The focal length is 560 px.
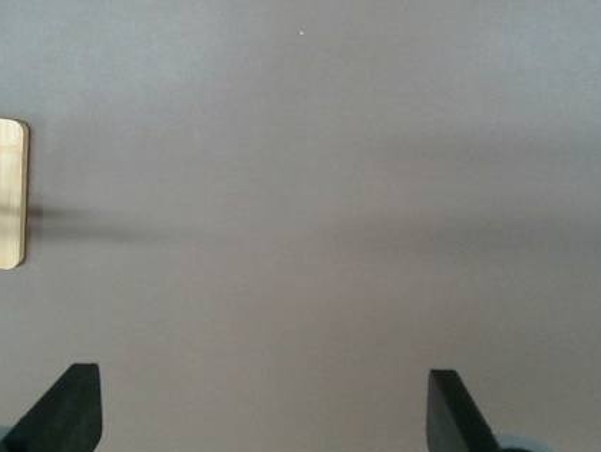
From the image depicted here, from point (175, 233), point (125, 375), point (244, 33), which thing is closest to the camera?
point (244, 33)

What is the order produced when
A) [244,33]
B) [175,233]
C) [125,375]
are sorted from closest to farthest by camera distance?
[244,33] → [175,233] → [125,375]

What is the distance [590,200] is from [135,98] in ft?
1.632

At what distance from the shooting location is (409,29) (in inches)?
21.81

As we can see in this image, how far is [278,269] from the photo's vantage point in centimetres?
61.2

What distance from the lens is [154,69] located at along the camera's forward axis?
21.97 inches

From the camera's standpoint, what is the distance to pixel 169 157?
0.580 meters

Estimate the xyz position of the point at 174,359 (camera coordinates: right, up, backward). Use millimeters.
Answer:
(-142, -149, -635)

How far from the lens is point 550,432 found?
667 mm

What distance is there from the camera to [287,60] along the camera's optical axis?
55.9cm

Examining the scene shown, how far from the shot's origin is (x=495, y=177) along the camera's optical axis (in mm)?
593

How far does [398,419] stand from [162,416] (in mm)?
271

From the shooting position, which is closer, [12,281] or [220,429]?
[12,281]

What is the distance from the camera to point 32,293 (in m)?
0.613

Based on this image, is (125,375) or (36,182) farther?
(125,375)

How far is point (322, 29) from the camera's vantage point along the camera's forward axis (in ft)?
1.811

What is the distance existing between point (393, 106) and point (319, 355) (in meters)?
0.287

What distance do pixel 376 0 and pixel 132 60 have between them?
10.03 inches

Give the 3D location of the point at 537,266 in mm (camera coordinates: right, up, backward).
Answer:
(262, -44, -618)

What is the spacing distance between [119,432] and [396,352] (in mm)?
332

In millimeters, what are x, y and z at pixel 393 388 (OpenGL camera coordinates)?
(107, -185, -649)

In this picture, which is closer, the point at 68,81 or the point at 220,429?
the point at 68,81

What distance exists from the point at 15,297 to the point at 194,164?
250mm
